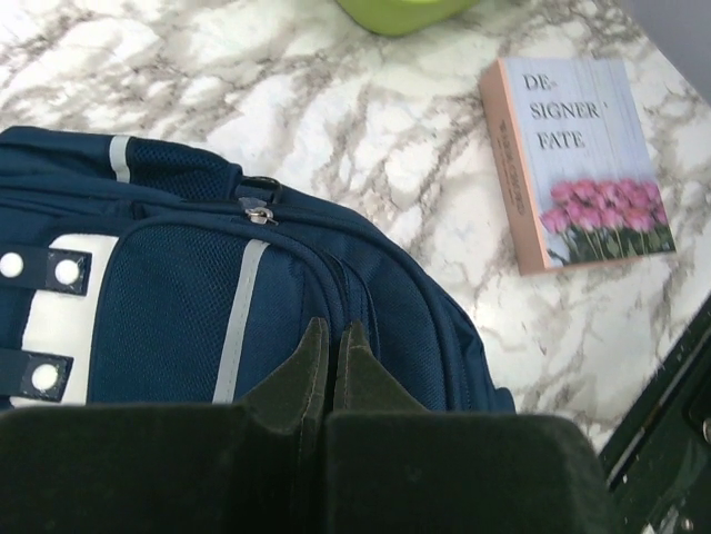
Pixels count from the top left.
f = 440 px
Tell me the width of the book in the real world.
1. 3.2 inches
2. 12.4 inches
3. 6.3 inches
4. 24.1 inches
3.
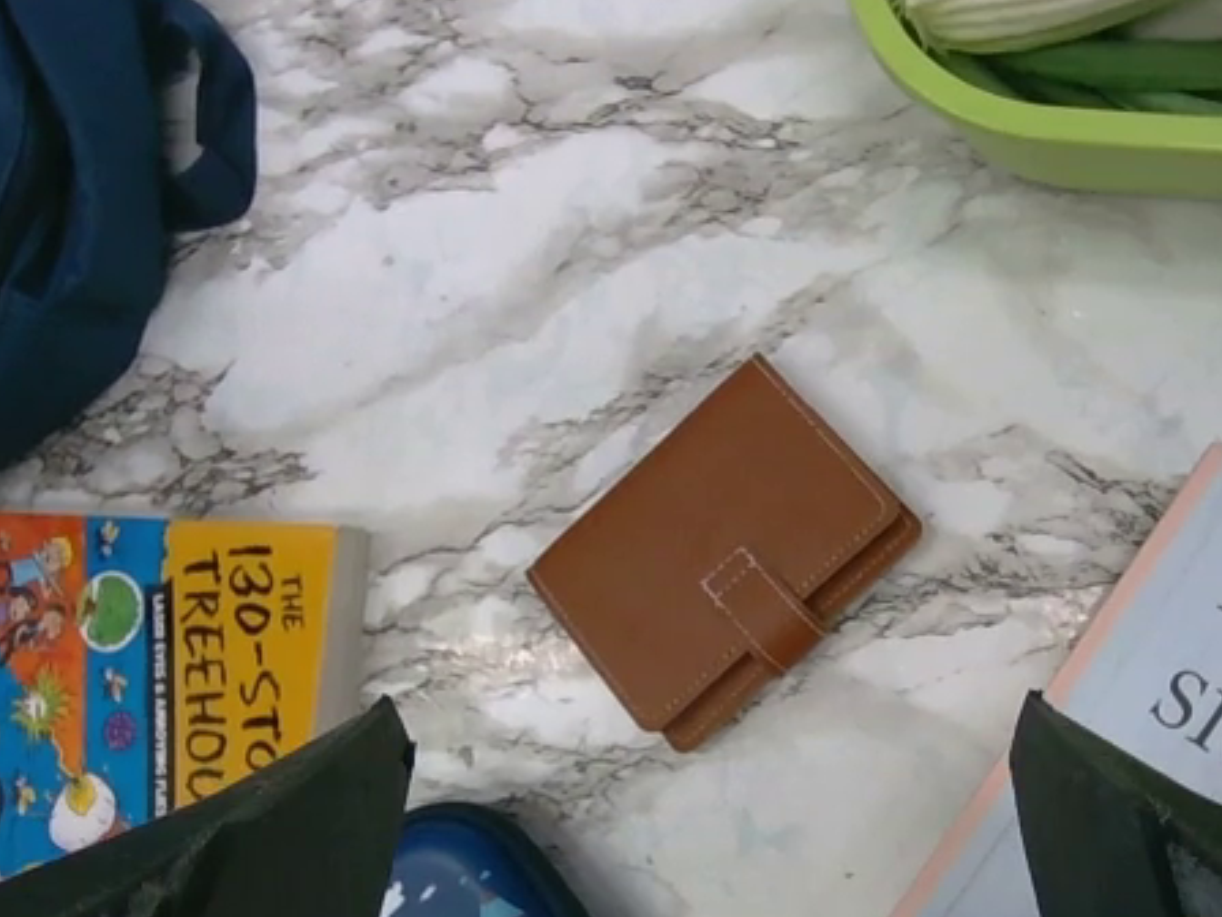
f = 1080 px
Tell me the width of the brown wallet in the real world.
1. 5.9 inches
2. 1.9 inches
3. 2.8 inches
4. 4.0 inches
4.
